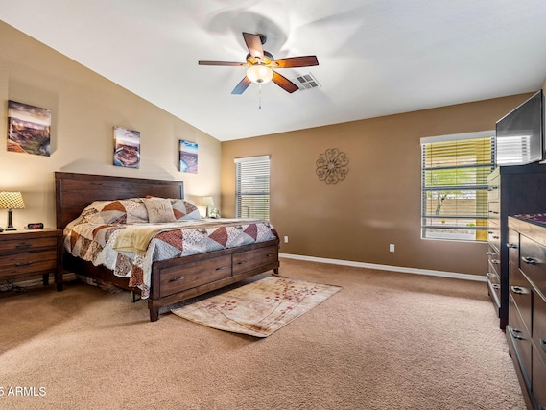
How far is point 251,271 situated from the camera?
3.67 metres

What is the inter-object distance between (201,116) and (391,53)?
11.4 feet

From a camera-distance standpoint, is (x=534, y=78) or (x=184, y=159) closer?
(x=534, y=78)

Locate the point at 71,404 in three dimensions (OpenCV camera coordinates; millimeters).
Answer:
(-1072, 1065, 1518)

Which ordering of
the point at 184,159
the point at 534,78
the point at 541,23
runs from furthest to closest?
the point at 184,159
the point at 534,78
the point at 541,23

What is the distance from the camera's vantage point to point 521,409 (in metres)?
1.39

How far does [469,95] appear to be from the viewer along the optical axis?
3585mm

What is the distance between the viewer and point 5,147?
136 inches

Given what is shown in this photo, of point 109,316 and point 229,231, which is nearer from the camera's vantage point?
point 109,316

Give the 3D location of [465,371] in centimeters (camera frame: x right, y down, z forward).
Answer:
(125, 107, 173)

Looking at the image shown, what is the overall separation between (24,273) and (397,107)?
5242 mm

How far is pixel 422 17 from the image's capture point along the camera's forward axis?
7.77 ft

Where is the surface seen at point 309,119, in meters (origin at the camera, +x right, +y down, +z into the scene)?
(0.65, -1.51, 4.83)

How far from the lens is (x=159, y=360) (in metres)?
1.93

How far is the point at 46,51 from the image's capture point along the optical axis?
373cm

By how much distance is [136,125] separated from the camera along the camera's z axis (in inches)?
187

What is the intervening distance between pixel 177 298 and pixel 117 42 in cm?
308

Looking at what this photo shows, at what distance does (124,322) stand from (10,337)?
0.80 meters

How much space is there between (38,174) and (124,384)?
332cm

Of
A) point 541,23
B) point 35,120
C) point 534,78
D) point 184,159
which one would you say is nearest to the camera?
point 541,23

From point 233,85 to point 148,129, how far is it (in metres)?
1.90

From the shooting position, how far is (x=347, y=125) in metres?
4.76

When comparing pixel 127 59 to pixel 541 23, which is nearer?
pixel 541 23
